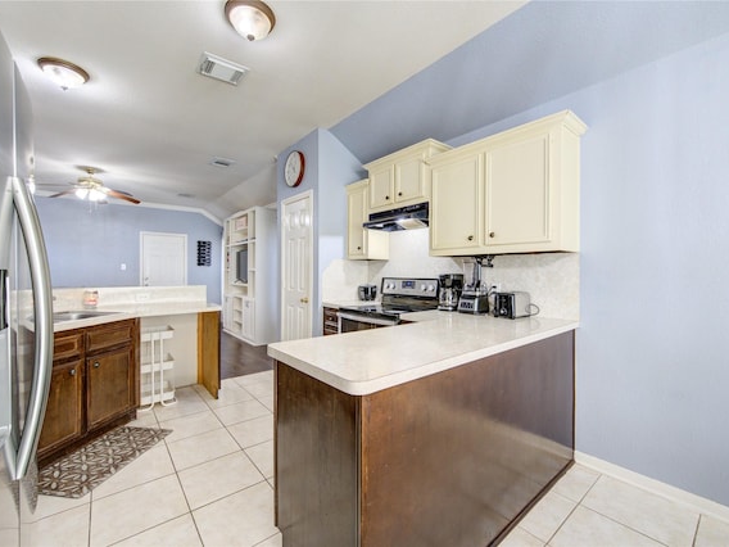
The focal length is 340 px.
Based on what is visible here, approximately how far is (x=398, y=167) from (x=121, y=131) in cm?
306

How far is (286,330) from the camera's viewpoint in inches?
159

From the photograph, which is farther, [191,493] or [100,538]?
[191,493]

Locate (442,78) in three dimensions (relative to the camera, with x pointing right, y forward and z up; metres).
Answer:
(0.57, 2.53, 1.45)

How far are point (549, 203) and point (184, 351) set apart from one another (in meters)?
3.48

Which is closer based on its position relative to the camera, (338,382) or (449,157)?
(338,382)

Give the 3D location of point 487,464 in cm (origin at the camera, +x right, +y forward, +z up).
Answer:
(52, 147, -82)

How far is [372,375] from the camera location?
1053 millimetres

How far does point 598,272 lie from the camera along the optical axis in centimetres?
218

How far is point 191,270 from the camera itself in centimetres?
753

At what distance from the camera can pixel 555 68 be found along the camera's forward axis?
2.16 meters

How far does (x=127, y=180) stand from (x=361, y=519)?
633cm

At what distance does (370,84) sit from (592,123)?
5.29 ft

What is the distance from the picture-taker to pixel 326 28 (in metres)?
2.12

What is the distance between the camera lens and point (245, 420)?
2715mm

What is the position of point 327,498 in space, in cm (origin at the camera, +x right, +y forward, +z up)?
(-13, 117, -78)

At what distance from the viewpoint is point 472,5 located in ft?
6.33

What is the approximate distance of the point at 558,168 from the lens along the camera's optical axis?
2.06 m

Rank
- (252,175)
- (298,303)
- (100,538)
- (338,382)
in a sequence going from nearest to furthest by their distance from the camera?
(338,382), (100,538), (298,303), (252,175)

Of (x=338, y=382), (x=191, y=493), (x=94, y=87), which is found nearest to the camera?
(x=338, y=382)

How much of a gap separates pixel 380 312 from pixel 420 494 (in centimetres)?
159

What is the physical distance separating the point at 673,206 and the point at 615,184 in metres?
0.31
